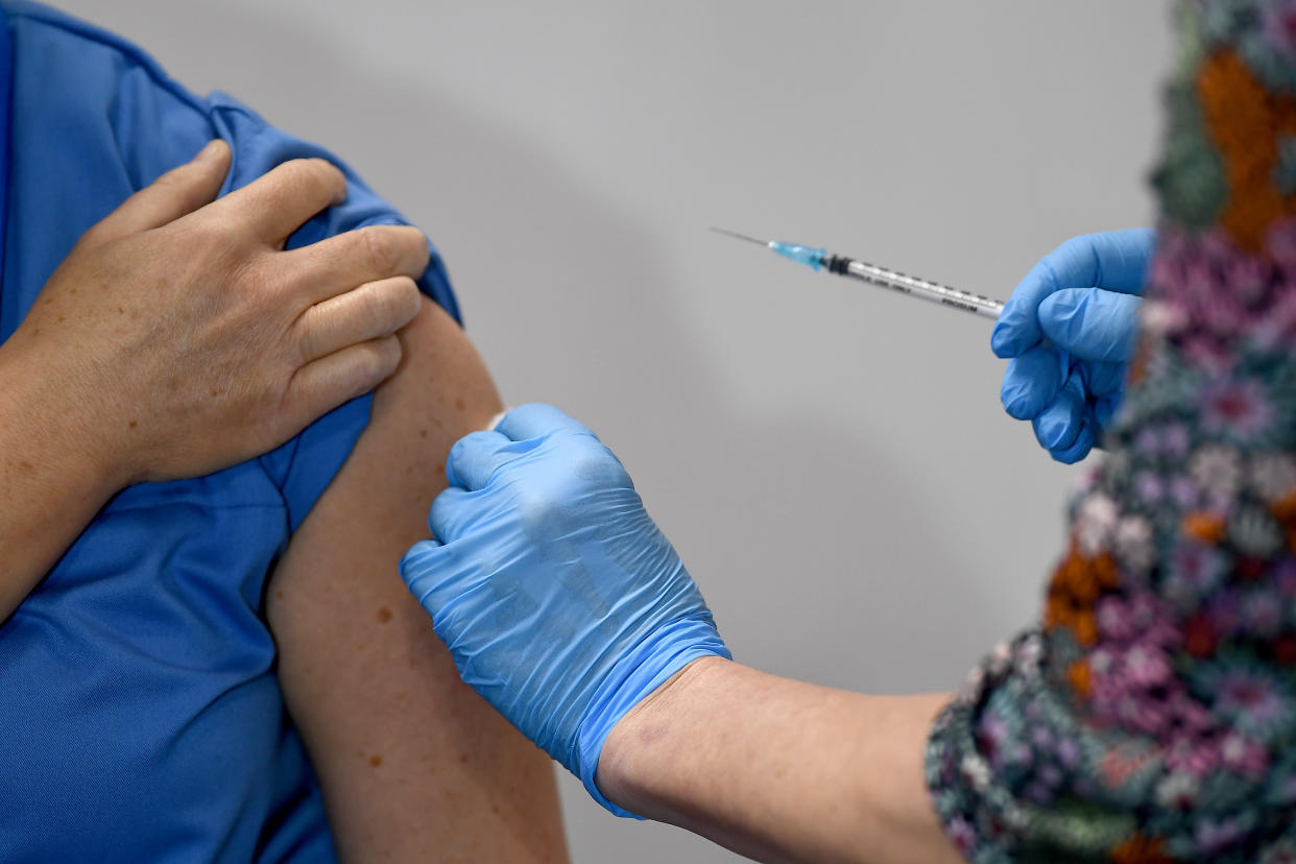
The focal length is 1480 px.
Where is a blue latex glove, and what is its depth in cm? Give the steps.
Position in the image: (556, 584)
Endpoints: (494, 433), (630, 814)
Apparent size = √((630 - 494)² + (814 - 433)²) = 405 px
Physical size ≈ 15.4 cm
Distance from the camera = focal length × physical size / apparent size = 1480 × 15.4 / 405 = 56.3 cm
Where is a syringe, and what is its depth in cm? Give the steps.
Position in the image: (880, 277)
Endpoints: (712, 230), (1002, 310)
Apparent size = √((1002 - 712)² + (310 - 230)²) = 301 px
Physical size ≈ 13.0 cm
Distance from the camera = focal length × physical size / apparent size = 1480 × 13.0 / 301 = 63.9 cm
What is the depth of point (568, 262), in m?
0.804
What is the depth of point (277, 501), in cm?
56.4
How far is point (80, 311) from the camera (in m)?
0.533
